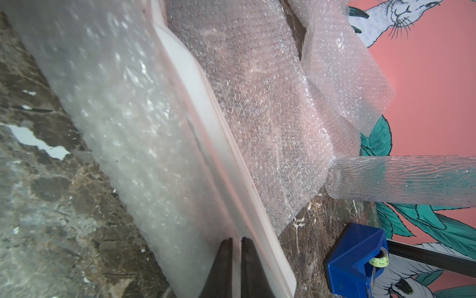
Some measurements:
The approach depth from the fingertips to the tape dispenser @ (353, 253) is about 139 mm.
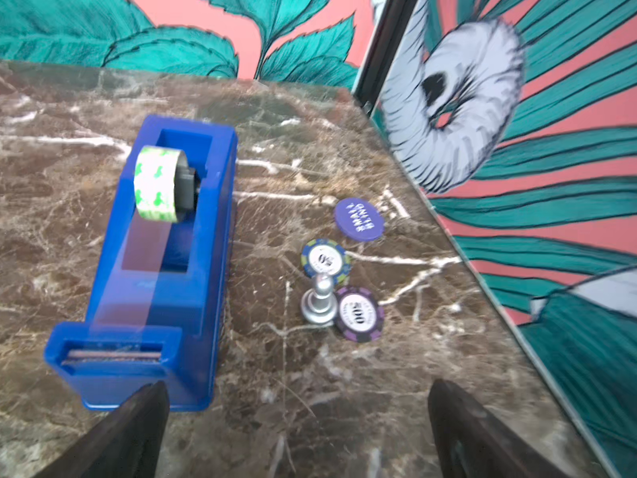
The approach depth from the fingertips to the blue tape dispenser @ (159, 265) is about 49 mm.
